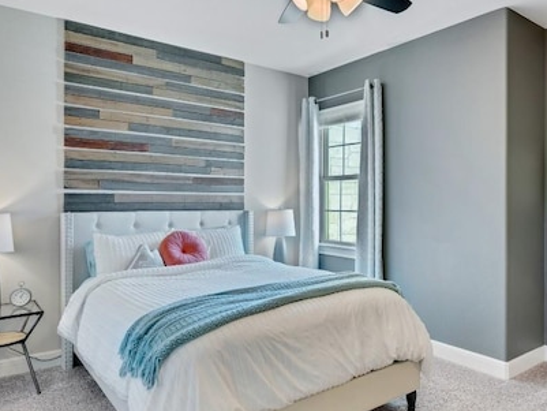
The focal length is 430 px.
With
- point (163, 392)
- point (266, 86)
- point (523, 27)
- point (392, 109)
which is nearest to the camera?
point (163, 392)

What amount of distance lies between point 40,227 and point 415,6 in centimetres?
333

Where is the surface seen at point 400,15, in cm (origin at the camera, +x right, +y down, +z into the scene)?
(99, -148, 325)

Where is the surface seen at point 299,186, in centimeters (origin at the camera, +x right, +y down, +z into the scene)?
(31, -22, 495)

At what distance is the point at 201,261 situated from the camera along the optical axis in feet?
11.5

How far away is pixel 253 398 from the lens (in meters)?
1.89

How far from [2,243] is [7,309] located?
20.8 inches

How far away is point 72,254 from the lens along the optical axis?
3467mm

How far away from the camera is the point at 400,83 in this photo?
154 inches

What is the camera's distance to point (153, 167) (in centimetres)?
397

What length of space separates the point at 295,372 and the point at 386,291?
0.84 metres

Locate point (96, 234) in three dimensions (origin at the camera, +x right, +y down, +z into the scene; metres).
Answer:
(-1.41, 0.23, 3.48)

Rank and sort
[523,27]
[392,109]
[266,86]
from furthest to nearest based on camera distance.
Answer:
[266,86], [392,109], [523,27]

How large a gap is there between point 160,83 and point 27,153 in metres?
1.26

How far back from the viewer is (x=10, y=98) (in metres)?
3.33

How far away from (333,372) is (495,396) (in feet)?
4.66

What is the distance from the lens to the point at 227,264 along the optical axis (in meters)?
3.45

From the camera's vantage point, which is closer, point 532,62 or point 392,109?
point 532,62

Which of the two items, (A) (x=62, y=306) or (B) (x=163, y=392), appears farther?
(A) (x=62, y=306)

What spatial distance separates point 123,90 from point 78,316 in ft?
6.40

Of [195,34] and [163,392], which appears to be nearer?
[163,392]

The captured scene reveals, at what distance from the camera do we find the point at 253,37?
12.4 feet

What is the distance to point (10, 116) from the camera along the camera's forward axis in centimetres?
333
